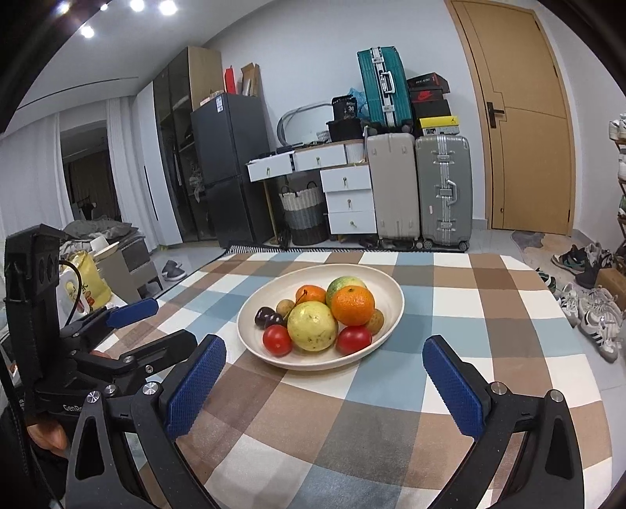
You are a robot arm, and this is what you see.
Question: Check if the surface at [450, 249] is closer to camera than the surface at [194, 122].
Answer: yes

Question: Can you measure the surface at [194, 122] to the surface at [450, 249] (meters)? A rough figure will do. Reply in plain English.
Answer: Somewhere around 3.0 m.

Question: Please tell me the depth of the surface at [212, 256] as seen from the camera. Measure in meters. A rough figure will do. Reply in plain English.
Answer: Estimated at 2.5 m.

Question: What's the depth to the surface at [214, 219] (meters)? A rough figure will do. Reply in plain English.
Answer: The surface at [214, 219] sits about 2.7 m away.

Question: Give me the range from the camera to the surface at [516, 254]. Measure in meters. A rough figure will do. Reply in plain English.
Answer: It's roughly 1.5 m from the lens.

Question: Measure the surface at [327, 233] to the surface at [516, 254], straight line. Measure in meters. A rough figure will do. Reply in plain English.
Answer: Close to 1.7 m.

